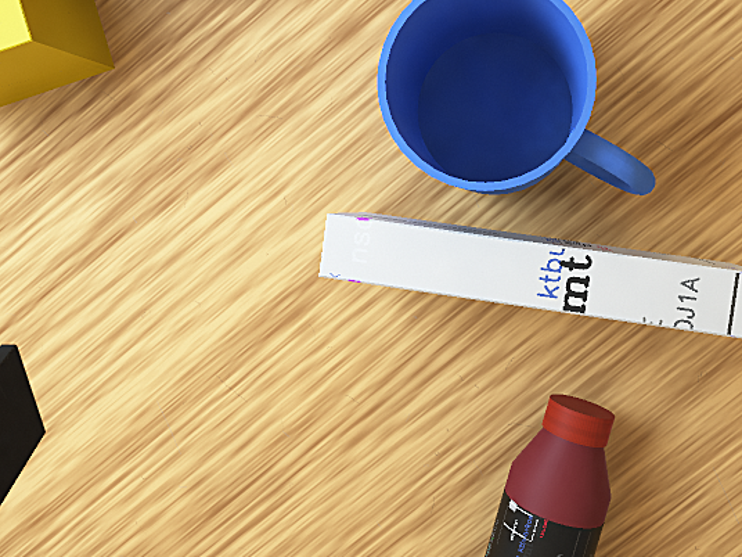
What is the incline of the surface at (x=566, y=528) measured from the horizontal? 13 degrees
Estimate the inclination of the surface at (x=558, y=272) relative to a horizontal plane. 0 degrees
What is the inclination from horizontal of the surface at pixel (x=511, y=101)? 0 degrees
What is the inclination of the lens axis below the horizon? 78 degrees
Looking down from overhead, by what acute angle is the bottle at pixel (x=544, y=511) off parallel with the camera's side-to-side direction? 75 degrees
